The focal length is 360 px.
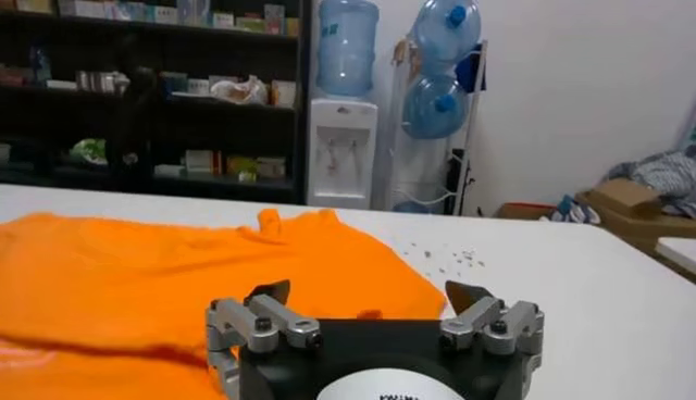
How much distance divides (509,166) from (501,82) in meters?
0.478

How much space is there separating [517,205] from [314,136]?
128.5 centimetres

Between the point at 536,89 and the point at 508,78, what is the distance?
0.171m

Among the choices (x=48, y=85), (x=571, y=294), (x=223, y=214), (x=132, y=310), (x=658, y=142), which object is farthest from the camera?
(x=658, y=142)

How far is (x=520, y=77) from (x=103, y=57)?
2133 mm

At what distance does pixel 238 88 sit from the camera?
157.6 centimetres

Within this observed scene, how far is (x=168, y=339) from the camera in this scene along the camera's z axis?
293 millimetres

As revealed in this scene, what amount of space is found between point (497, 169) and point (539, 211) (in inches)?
13.82

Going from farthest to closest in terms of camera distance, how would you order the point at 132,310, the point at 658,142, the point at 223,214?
the point at 658,142
the point at 223,214
the point at 132,310

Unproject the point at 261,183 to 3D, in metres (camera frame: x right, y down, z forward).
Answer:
(-0.447, -0.090, 1.758)

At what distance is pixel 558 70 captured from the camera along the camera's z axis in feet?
6.151

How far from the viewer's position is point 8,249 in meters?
0.407

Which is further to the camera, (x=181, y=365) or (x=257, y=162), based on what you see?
(x=257, y=162)

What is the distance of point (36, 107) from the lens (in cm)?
178.7

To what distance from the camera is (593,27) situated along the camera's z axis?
71.12 inches

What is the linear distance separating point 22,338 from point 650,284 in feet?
2.153

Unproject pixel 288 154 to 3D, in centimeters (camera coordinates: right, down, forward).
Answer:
(-34.3, -25.1, 192.6)

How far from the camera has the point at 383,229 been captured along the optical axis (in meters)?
0.542

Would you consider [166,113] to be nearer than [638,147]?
Yes

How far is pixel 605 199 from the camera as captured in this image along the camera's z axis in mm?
1866

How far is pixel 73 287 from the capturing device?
1.155 feet

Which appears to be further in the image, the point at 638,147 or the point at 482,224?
the point at 638,147

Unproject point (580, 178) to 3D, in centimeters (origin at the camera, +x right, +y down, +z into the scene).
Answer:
(134.2, -13.3, 207.9)
